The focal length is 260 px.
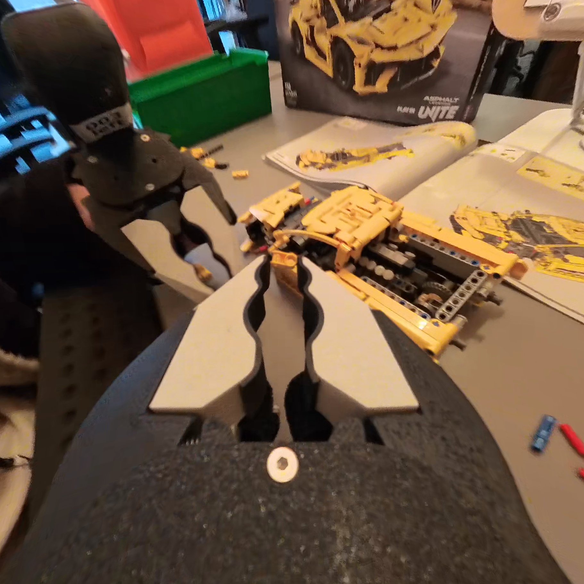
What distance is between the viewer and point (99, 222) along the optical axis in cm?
17.8

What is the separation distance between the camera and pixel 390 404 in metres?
0.065

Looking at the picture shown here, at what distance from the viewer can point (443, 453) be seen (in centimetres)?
5.6

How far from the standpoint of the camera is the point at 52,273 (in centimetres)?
29.2

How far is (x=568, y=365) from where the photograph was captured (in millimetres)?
181

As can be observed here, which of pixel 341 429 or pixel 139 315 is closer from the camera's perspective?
pixel 341 429

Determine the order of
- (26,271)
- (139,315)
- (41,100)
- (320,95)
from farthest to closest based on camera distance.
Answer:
(320,95) → (26,271) → (139,315) → (41,100)

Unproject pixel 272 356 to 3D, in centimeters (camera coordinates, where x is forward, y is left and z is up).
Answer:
(22.0, 1.7, -5.5)

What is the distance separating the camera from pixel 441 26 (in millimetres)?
336

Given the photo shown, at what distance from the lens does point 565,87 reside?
1605 mm

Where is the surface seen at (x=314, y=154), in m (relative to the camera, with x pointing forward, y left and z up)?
(0.424, -0.036, 0.228)

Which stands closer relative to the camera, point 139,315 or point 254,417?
point 254,417

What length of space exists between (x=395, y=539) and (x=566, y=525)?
17.4cm

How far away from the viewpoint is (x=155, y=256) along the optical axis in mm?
183

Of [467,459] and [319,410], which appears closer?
[467,459]

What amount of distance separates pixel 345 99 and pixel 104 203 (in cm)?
48.8

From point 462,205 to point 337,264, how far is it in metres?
0.178

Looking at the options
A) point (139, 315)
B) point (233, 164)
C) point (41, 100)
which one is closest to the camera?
point (41, 100)

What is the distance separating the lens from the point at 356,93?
464 mm

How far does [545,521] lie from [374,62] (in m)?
0.562

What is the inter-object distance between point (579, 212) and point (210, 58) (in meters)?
0.775

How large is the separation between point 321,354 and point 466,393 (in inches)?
6.28

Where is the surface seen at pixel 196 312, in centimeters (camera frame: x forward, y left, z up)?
(9.3, 3.4, -0.8)
